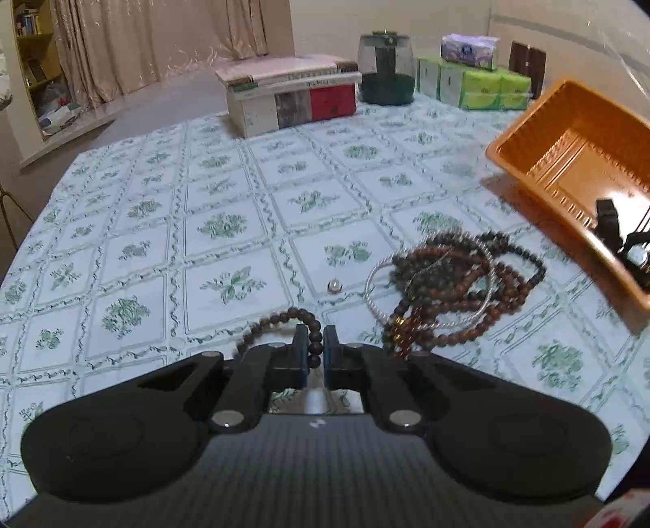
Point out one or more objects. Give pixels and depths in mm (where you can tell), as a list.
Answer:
- dark green jar (386,76): 495 mm
- tray (528,135): 278 mm
- silver bangle (450,284)
- dark brown bead bracelet (279,320)
- loose pearl (334,284): 216 mm

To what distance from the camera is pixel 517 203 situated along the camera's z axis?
27.9 centimetres

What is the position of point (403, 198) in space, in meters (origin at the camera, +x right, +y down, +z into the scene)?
(0.087, -0.060, 0.293)

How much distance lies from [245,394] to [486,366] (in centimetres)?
15.8

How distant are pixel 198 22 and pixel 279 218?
1.849m

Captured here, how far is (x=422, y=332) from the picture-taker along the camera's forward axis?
177 millimetres

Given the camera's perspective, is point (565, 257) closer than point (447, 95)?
Yes

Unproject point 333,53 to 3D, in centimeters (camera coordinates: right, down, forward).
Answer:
(7.0, -90.6, 112.0)

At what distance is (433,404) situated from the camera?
69 millimetres

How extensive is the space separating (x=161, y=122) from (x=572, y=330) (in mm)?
795

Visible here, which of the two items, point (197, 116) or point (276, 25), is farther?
point (276, 25)

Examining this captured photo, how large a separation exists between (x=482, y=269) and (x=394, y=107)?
420mm

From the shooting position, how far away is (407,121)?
0.449 m

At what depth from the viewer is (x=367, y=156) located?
364mm

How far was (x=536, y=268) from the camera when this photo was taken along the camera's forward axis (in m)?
0.212

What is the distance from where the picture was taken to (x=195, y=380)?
0.241 feet

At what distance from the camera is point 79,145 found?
964mm

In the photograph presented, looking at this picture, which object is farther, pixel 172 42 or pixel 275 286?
pixel 172 42
